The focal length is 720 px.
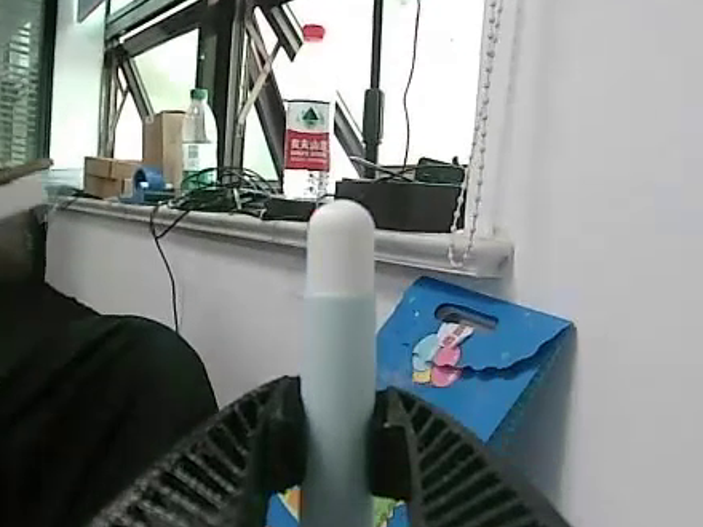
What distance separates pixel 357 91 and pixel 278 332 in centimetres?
41.2

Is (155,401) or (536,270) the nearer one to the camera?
(536,270)

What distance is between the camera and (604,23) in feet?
1.736

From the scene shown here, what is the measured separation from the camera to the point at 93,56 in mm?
2360

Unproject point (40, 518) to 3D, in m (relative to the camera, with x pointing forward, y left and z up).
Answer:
(0.942, 0.393, -0.323)

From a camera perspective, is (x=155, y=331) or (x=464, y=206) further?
(x=155, y=331)

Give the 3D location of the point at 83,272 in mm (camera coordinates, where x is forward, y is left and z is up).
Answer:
(1867, 675, -22)

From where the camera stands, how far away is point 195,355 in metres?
0.899

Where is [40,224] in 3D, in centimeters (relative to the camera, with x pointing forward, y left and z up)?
(219.8, 91.9, 11.6)

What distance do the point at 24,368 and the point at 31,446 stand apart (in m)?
0.107

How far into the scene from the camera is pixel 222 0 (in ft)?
4.929

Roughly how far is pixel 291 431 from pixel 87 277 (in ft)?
6.034

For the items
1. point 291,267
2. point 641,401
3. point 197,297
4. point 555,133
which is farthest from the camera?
point 197,297

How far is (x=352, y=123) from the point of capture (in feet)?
3.645

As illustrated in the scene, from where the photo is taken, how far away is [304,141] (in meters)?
0.965

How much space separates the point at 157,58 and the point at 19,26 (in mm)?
626

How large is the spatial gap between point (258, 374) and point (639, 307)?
0.640 metres

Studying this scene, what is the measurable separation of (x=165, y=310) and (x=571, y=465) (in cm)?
97.1

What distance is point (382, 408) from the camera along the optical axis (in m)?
0.124

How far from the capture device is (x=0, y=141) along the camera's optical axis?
7.719ft

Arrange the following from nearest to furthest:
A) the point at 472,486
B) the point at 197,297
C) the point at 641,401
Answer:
the point at 472,486 → the point at 641,401 → the point at 197,297

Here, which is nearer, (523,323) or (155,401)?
(523,323)

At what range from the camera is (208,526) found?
0.298 ft
